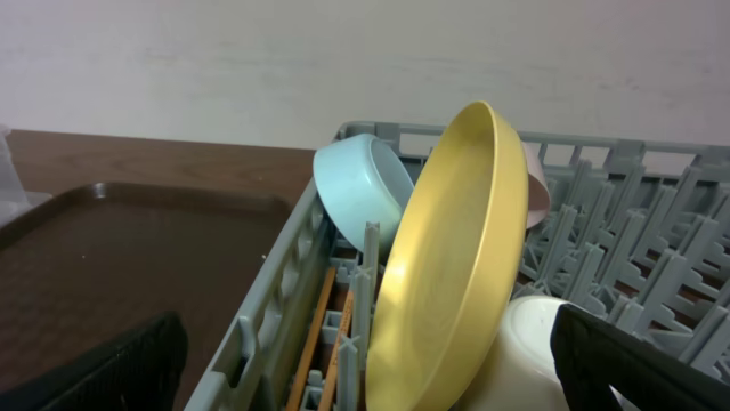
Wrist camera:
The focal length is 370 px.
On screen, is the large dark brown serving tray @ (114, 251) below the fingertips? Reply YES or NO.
NO.
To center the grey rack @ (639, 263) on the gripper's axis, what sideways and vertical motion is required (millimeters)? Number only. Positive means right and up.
+280, -137
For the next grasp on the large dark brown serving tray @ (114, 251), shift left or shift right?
left
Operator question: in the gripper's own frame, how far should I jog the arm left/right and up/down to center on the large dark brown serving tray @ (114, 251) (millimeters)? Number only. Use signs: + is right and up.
-257, -131
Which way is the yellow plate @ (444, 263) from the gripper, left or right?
right
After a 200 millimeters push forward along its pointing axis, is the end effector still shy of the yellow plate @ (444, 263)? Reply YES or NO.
NO.
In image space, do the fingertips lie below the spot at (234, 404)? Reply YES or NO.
NO.
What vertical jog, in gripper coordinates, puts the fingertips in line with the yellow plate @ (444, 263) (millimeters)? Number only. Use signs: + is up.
-69
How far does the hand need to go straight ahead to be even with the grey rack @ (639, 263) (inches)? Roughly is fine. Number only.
10
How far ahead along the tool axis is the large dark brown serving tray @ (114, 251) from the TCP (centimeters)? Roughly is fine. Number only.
25
